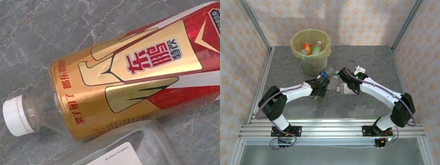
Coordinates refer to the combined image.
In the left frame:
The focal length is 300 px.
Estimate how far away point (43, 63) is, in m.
0.28
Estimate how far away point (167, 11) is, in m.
0.28
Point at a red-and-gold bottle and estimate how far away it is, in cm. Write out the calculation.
Pixel: (151, 73)
Edges: (112, 40), (142, 119)
Size in pixels = √((142 − 112)² + (119 − 40)²) = 85 px
Real size ≈ 6.0 cm
Distance = focal length × real size / size in pixels = 300 × 6.0 / 85 = 21.2 cm
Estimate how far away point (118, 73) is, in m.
0.20
